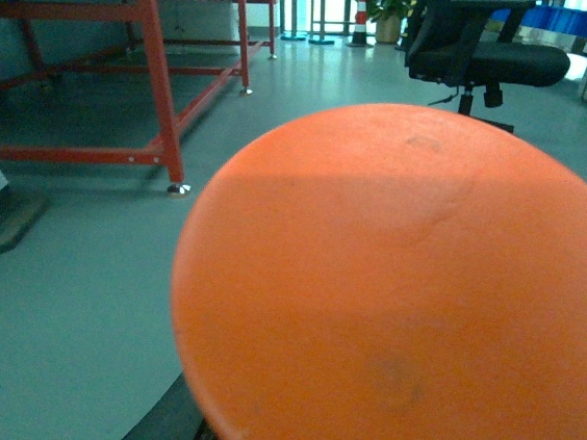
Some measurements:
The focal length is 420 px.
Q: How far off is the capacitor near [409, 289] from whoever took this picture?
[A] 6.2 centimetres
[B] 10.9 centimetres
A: [A] 6.2 centimetres
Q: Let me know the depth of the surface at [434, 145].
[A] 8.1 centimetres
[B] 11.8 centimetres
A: [A] 8.1 centimetres
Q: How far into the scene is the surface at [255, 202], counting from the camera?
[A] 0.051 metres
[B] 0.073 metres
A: [B] 0.073 metres
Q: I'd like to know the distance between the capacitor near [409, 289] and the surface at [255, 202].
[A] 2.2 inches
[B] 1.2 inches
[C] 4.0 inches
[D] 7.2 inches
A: [B] 1.2 inches
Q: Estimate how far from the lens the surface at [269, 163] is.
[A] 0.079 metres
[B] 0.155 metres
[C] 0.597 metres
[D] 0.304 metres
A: [A] 0.079 metres
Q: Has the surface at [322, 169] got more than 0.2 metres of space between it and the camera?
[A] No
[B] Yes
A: [A] No
